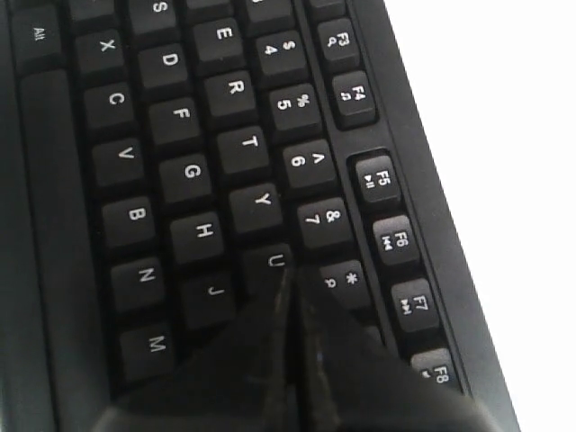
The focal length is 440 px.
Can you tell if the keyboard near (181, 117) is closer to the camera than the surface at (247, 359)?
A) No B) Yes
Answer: A) No
